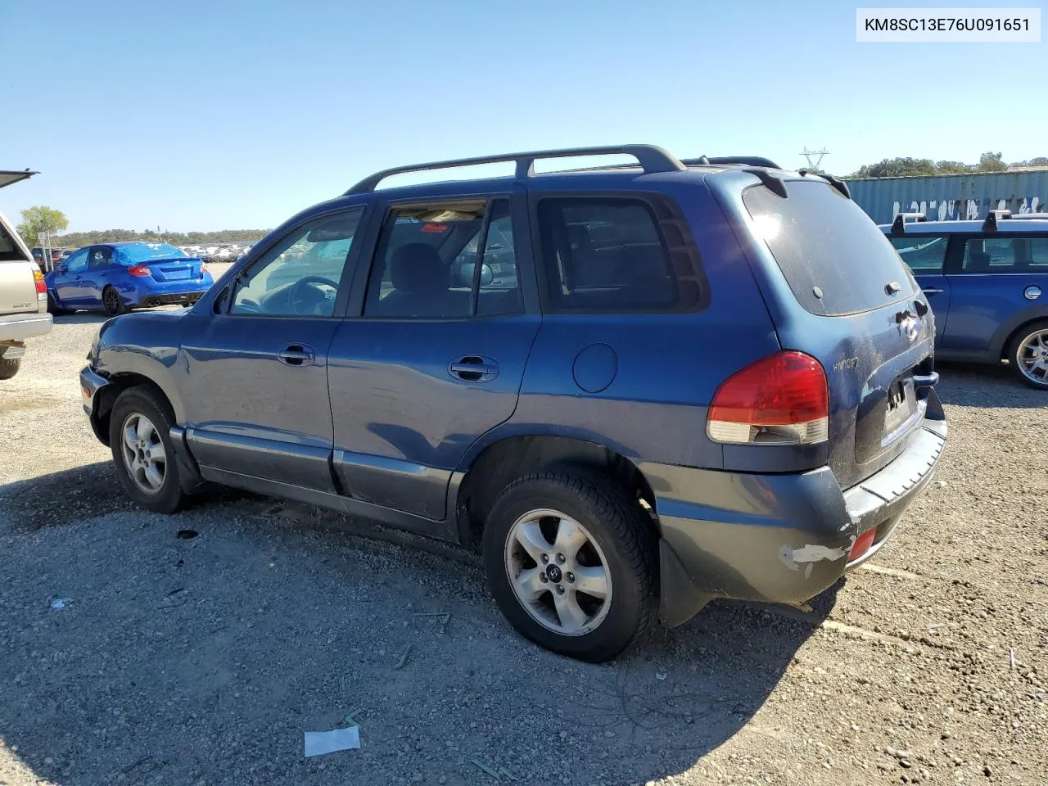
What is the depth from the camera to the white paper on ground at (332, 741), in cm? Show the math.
Edges: (304, 745), (360, 737)
Real size across the view ≈ 19.5 cm
Size in the image = √((360 − 304)² + (745 − 737)²) = 57 px
Focal length ≈ 790 px
Distance from the camera = focal length × real size ÷ size in the image = 790 × 19.5 ÷ 57 = 270.3 cm
